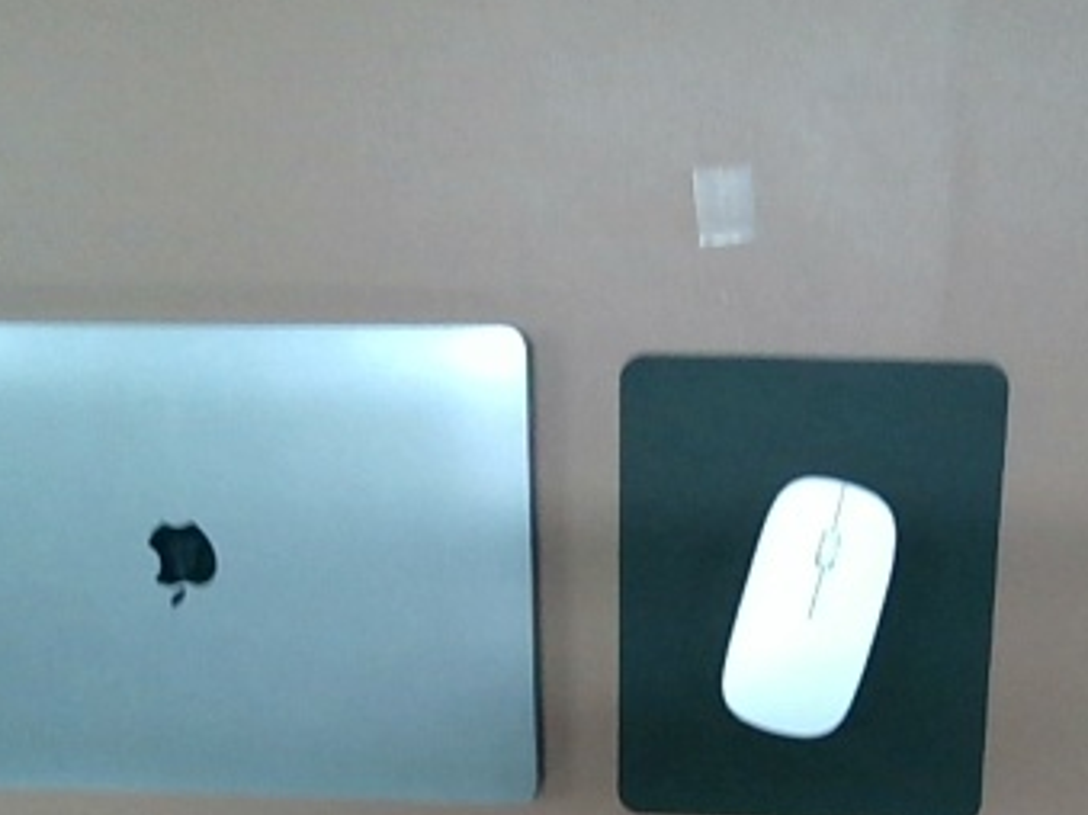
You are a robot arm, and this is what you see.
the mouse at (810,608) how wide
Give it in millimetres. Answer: 59 mm
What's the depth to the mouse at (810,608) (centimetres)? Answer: 52.8 cm
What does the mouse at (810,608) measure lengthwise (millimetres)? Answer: 115 mm
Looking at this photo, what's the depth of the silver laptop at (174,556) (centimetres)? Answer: 54.8 cm
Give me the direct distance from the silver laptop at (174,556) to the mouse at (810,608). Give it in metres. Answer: 0.280 m
